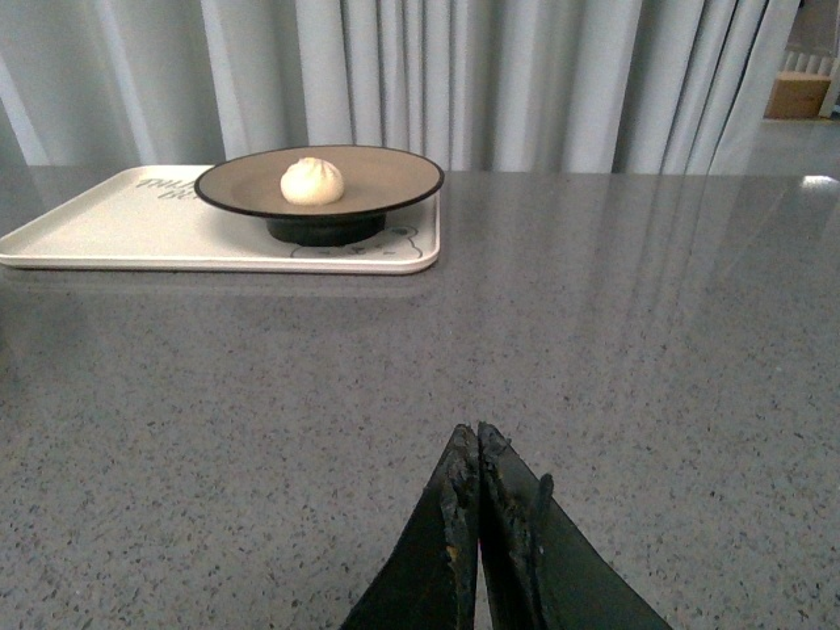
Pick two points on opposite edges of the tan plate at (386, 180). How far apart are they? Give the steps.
True size ≈ 21.9 cm
Opposite edges: (196, 189), (442, 174)
Size in pixels = √((442 - 196)² + (189 - 174)²) = 246 px
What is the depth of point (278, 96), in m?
0.67
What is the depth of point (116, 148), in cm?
72.4
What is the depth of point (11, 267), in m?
0.42
